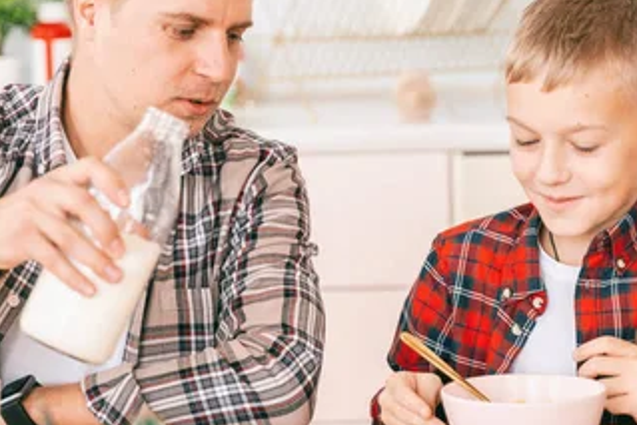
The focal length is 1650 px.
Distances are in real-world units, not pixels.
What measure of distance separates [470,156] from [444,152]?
5 centimetres

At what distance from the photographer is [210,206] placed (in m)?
1.87

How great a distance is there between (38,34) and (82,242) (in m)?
2.03

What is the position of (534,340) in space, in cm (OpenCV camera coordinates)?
(23, 14, 180)

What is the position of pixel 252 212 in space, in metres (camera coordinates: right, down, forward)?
(-0.07, 0.00, 1.86)

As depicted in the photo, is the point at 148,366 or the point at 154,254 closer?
the point at 154,254

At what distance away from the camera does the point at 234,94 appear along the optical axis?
3.30m

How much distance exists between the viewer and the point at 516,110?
1746 millimetres

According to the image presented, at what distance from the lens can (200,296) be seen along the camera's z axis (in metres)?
1.86

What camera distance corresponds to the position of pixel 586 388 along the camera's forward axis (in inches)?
58.9

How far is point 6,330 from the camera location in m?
1.79

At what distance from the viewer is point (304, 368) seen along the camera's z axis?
1.71 meters

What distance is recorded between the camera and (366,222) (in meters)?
2.94

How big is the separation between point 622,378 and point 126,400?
48 centimetres

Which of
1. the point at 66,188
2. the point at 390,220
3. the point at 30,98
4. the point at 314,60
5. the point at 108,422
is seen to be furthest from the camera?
the point at 314,60

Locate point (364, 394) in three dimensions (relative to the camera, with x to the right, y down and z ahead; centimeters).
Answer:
(8, 33, 297)

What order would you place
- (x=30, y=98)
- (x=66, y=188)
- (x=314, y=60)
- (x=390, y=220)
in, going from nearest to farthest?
1. (x=66, y=188)
2. (x=30, y=98)
3. (x=390, y=220)
4. (x=314, y=60)

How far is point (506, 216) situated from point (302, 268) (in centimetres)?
25

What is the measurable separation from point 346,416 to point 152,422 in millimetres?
2070

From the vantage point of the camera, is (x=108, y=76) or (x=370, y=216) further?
(x=370, y=216)

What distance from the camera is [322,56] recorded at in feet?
11.4

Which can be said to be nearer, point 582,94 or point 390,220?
point 582,94

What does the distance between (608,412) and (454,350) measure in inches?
8.6
